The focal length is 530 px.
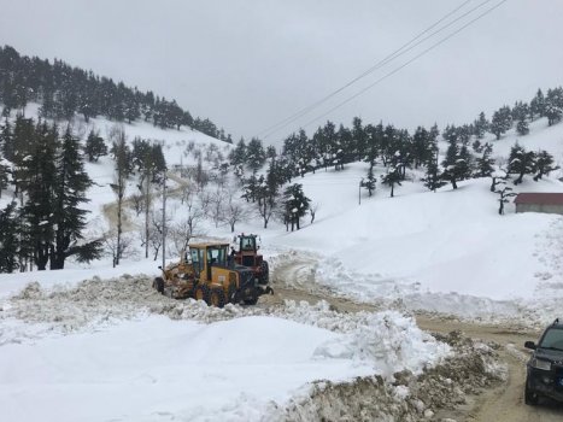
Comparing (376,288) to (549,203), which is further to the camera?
(549,203)

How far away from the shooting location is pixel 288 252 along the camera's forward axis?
172 ft

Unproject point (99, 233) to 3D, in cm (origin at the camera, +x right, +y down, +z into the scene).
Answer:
(-2290, 282, 6700)

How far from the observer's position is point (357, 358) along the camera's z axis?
9.56m

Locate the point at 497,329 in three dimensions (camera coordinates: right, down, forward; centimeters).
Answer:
(742, 408, 1781)

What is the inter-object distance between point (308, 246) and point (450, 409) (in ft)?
171

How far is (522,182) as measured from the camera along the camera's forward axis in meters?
77.1

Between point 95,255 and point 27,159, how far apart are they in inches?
325

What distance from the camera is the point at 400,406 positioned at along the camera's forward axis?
329 inches

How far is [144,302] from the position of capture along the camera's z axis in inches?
837

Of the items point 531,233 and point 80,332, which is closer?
point 80,332

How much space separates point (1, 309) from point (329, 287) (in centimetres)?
1574

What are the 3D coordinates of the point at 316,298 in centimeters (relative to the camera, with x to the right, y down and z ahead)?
(169, 421, 2525)

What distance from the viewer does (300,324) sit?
491 inches

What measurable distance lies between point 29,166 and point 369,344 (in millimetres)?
34138

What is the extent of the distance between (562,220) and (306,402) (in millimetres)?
26376

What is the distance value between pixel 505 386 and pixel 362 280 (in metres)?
15.7

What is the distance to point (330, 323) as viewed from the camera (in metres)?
13.7

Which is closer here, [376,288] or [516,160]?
[376,288]

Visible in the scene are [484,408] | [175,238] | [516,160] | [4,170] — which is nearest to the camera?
[484,408]

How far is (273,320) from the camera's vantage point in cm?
1248

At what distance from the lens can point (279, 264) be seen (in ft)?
137

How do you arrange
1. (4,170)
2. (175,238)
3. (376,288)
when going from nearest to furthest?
(376,288) < (4,170) < (175,238)
